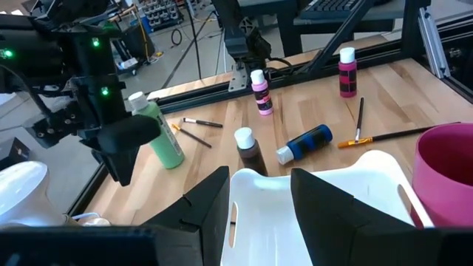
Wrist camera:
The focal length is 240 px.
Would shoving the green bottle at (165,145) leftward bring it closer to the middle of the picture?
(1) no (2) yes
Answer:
1
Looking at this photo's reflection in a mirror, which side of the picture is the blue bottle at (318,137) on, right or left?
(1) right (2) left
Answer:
2
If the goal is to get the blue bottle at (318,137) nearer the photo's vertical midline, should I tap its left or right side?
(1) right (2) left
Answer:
1
